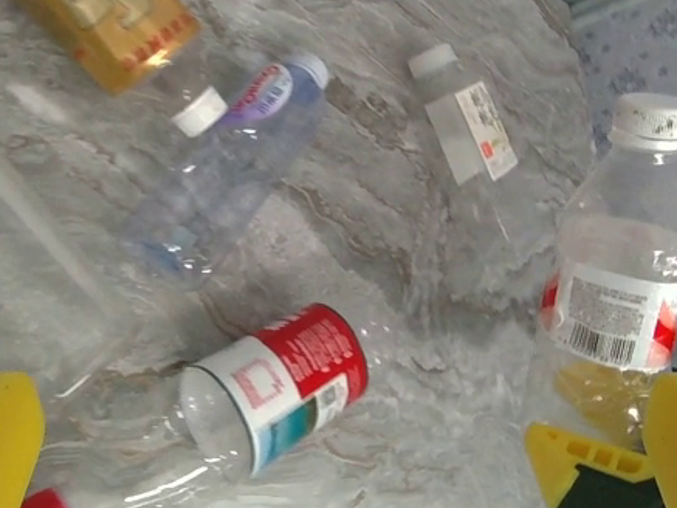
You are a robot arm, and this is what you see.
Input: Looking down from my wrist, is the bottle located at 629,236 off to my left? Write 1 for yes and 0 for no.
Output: 0
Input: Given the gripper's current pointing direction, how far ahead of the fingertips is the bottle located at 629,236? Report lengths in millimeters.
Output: 164
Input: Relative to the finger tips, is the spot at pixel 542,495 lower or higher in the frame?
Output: lower
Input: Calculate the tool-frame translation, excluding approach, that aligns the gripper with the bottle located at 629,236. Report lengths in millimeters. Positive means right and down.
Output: (128, 67)
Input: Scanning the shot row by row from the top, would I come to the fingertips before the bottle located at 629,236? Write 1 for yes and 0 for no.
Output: 0
